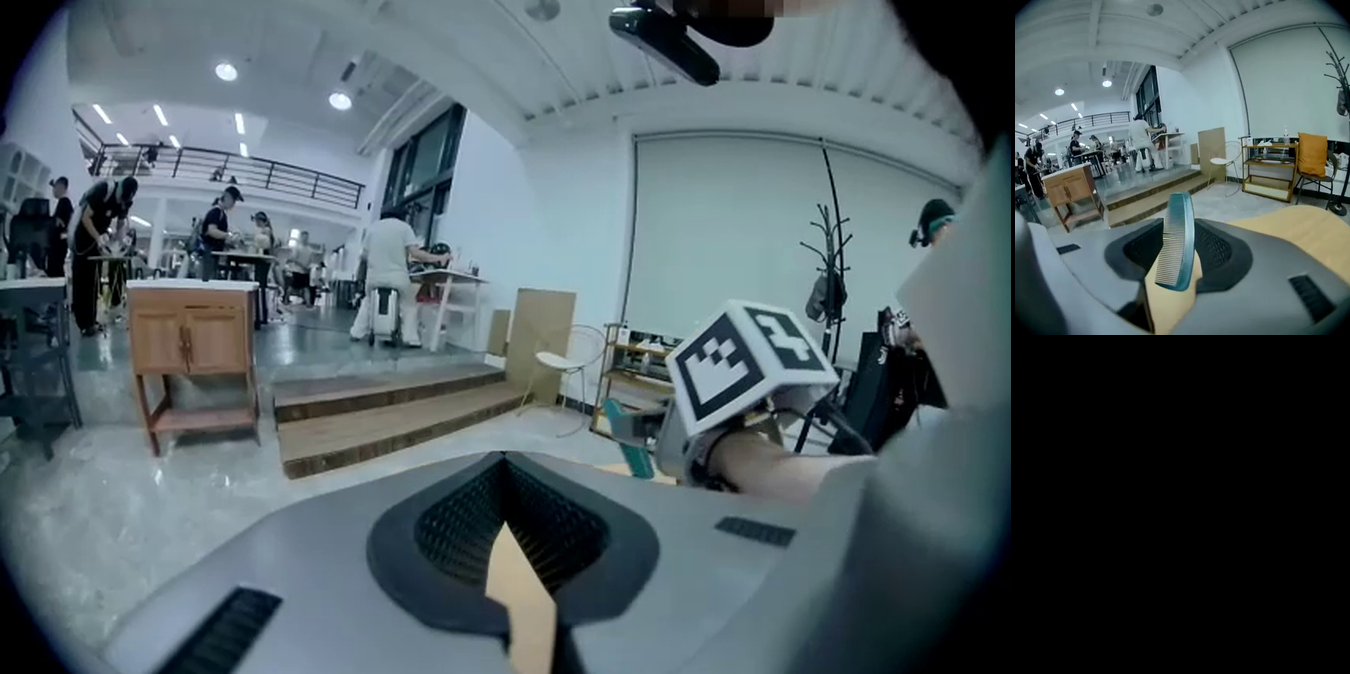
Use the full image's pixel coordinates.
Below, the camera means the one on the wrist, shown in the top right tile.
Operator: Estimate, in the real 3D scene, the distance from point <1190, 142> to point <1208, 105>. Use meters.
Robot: 0.955m
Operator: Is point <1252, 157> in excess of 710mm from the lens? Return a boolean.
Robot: true
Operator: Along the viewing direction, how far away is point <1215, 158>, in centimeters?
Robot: 159.1cm
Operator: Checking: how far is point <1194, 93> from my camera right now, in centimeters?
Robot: 185.3cm
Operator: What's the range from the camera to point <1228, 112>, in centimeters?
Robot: 147.8cm
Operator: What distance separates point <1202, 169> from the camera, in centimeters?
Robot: 212.8cm
